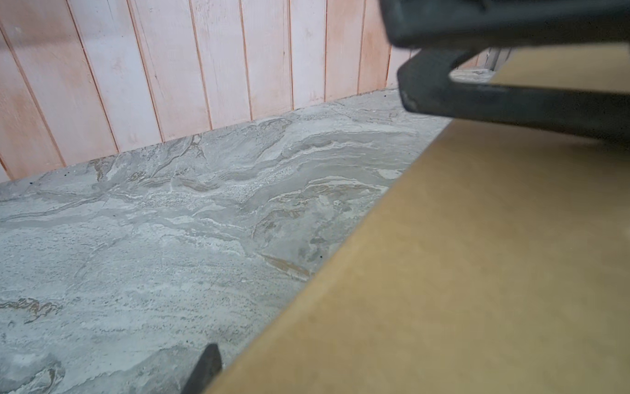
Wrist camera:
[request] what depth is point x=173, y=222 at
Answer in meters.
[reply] approximately 0.315 m
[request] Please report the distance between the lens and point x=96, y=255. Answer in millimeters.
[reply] approximately 277 mm
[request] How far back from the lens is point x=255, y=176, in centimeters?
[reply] approximately 38.1 cm
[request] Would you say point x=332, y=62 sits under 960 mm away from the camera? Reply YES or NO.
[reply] YES
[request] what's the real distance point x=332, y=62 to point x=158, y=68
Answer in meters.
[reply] approximately 0.286 m
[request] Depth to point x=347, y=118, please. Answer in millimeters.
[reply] approximately 507 mm
